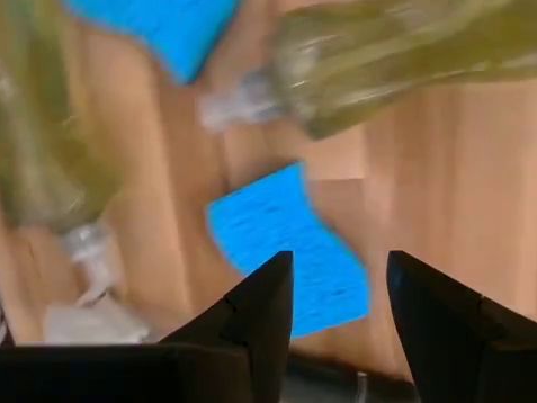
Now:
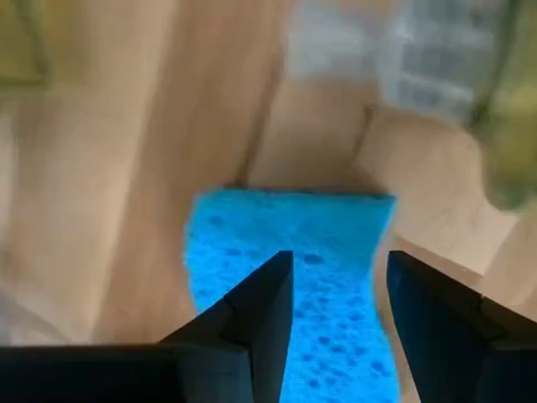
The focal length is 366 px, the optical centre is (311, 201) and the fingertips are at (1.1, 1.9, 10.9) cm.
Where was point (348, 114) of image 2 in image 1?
[257, 134]
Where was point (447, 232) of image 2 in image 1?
[335, 165]
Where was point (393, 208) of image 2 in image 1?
[302, 165]
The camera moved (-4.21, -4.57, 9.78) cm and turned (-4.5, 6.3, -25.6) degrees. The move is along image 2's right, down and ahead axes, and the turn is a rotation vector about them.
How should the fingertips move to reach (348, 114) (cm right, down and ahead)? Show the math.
Same point in image 1: (257, 134)
Lens distortion: small
With the camera's turn undone = (257, 134) rotated by (4.5, -6.3, 25.6) degrees = (257, 77)
Disparity in x = 257 - 348 = -91 px
Pixels from centre = 257 - 311 = -54 px
Depth = (focal length * move right - pixels from centre * move ahead) / disparity = (366 * (-4.21) - (-54) * 9.78) / (-91) = (-1540.86 - (-528.12)) / (-91) = -1012.74 / (-91) = 11.1 cm
Right of the camera = (x - centre x) * depth / focal length = (348 - 311) * 11.1 / 366 = 1.1 cm
Down from the camera = (y - centre y) * depth / focal length = (114 - 201) * 11.1 / 366 = -2.6 cm
Offset = (right, down, depth) - fingertips = (1.1, -2.6, 11.1) - (1.1, 1.9, 10.9) = (0.0, -4.5, 0.2) cm
Between the fingers? no
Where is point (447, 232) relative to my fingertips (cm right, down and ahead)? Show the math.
Same point in image 1: (335, 165)
Lens distortion: small
With the camera's turn undone = (335, 165) rotated by (4.5, -6.3, 25.6) degrees = (316, 142)
Disparity in x = 316 - 447 = -131 px
Pixels from centre = 316 - 311 = 5 px
Depth = (focal length * move right - pixels from centre * move ahead) / disparity = (366 * (-4.21) - 5 * 9.78) / (-131) = (-1540.86 - 48.9) / (-131) = -1589.76 / (-131) = 12.1 cm
Right of the camera = (x - centre x) * depth / focal length = (447 - 311) * 12.1 / 366 = 4.5 cm
Down from the camera = (y - centre y) * depth / focal length = (232 - 201) * 12.1 / 366 = 1.0 cm
Offset = (right, down, depth) - fingertips = (4.5, 1.0, 12.1) - (1.1, 1.9, 10.9) = (3.4, -0.9, 1.2) cm
Between the fingers? maybe
